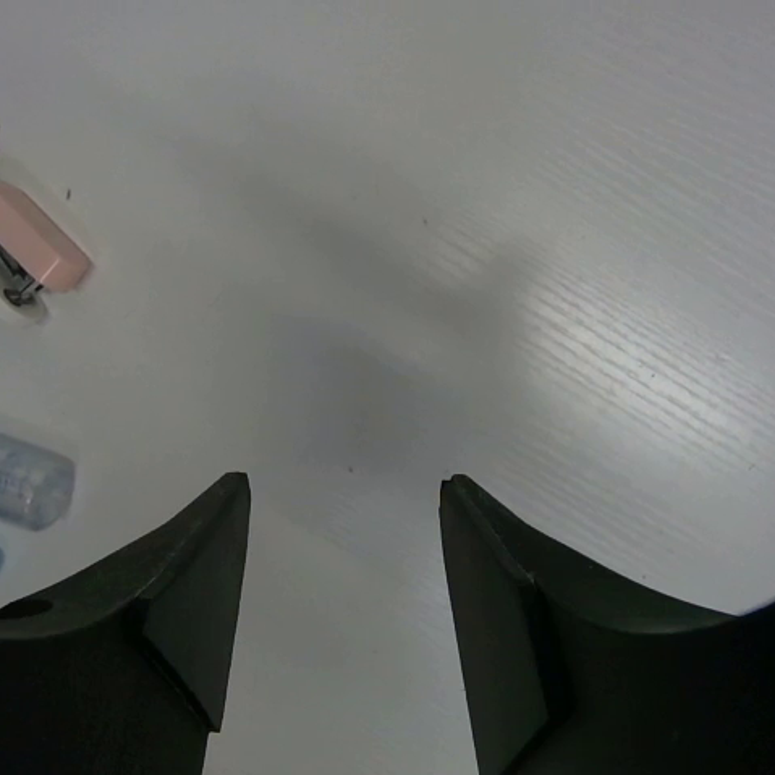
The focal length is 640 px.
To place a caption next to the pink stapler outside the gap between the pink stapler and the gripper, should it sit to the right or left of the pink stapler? Left
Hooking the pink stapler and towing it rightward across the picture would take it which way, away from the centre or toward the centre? Toward the centre
